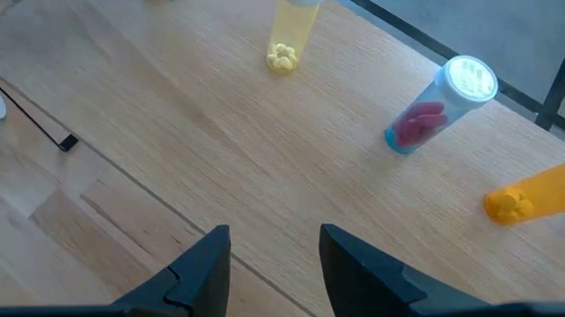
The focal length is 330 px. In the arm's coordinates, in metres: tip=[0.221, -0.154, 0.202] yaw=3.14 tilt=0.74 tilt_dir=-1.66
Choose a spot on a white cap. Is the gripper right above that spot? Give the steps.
White cap: pixel (465, 78)
Where the gripper would land: (259, 264)
Error right in the picture ≈ 0.092 m
Error up in the picture ≈ 0.077 m
Picture right, in the arm's axes = (cos(yaw), sin(yaw)) = (cos(3.14), sin(3.14)) = (-1.000, 0.002)
Picture up, in the arm's axes = (-sin(yaw), cos(yaw)) = (-0.002, -1.000)
Move = error right · picture right + error up · picture up = 0.092 · (-1.000, 0.002) + 0.077 · (-0.002, -1.000) = (-0.092, -0.077) m
New position = tip + move = (0.221, -0.154) + (-0.092, -0.077) = (0.129, -0.231) m
Distance to move = √((-0.092)² + (-0.077)²) = 0.120 m
Lined up (within 0.02 m)? 0.120 ≥ 0.02, so no
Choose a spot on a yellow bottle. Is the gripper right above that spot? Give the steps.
Yellow bottle: pixel (530, 199)
Where the gripper would land: (259, 264)
Error right in the picture ≈ 0.145 m
Error up in the picture ≈ 0.032 m
Picture right, in the arm's axes = (cos(yaw), sin(yaw)) = (cos(3.14), sin(3.14)) = (-1.000, 0.002)
Picture up, in the arm's axes = (-sin(yaw), cos(yaw)) = (-0.002, -1.000)
Move = error right · picture right + error up · picture up = 0.145 · (-1.000, 0.002) + 0.032 · (-0.002, -1.000) = (-0.145, -0.032) m
New position = tip + move = (0.221, -0.154) + (-0.145, -0.032) = (0.076, -0.186) m
Distance to move = √((-0.145)² + (-0.032)²) = 0.148 m
Lined up (within 0.02 m)? 0.148 ≥ 0.02, so no
